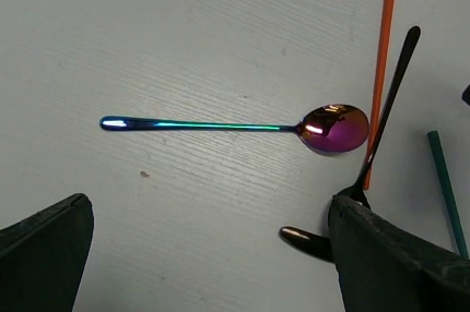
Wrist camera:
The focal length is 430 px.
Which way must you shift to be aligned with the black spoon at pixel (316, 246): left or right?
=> Looks like right.
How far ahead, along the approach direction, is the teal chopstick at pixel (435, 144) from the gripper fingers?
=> Roughly 16.2 centimetres ahead of the tips.
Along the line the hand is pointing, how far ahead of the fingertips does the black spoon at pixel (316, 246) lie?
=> 8.0 centimetres forward.
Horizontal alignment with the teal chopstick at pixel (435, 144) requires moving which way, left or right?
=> Right.
